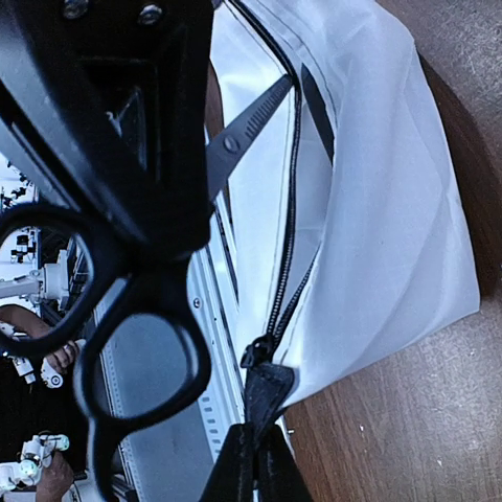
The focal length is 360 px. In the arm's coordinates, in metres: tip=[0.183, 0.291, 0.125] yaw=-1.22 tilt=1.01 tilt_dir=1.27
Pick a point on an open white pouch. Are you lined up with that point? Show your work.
Open white pouch: pixel (381, 209)
Going straight down, the gripper lands at: (429, 368)
Gap right in the image ≈ 0.029 m (measured parallel to the ground, though from here the point appears left of the landing spot)
Gap up in the image ≈ 0.064 m
Image right, in the arm's axes = (cos(yaw), sin(yaw)) = (cos(-1.22), sin(-1.22)) = (0.344, -0.939)
Image up, in the arm's axes = (-sin(yaw), cos(yaw)) = (0.939, 0.344)
Move = gap right * image right + gap up * image up = 0.029 * (0.344, -0.939) + 0.064 * (0.939, 0.344) = (0.070, -0.005) m
New position = tip + move = (0.183, 0.291) + (0.070, -0.005) = (0.253, 0.286) m
Distance to move = sqrt(0.070^2 + (-0.005)^2) = 0.070 m
Lined up (within 0.02 m)? 0.070 >= 0.02, so no
